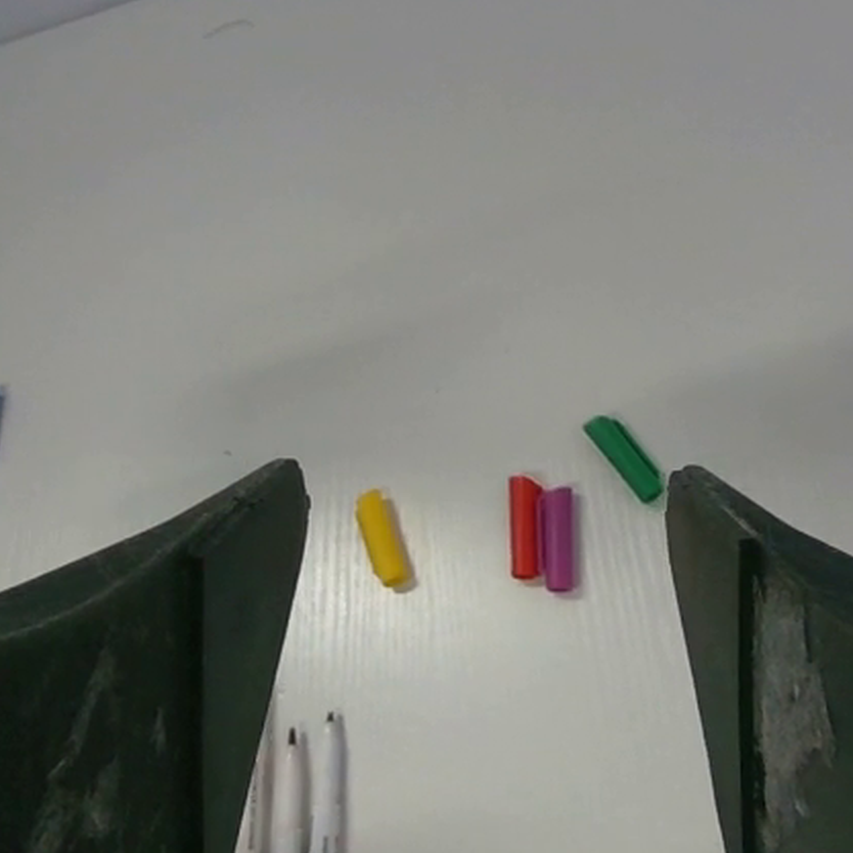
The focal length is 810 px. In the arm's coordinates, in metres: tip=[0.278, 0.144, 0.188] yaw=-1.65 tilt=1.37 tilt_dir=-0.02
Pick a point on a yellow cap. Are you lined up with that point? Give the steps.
Yellow cap: at (383, 534)
Where the gripper would land if lowered vertically: (648, 642)
Gap right in the picture ~ -0.107 m
Gap up in the picture ~ 0.047 m
Picture right, in the arm's axes = (cos(yaw), sin(yaw)) = (cos(-1.65), sin(-1.65)) = (-0.079, -0.997)
Picture up, in the arm's axes = (-sin(yaw), cos(yaw)) = (0.997, -0.079)
Move = gap right * picture right + gap up * picture up = -0.107 * (-0.079, -0.997) + 0.047 * (0.997, -0.079) = (0.055, 0.103) m
Goal = tip + move = (0.278, 0.144) + (0.055, 0.103) = (0.333, 0.247) m
Length of the move = sqrt(0.055**2 + 0.103**2) = 0.117 m
Lined up (within 0.02 m)? 0.117 >= 0.02, so no
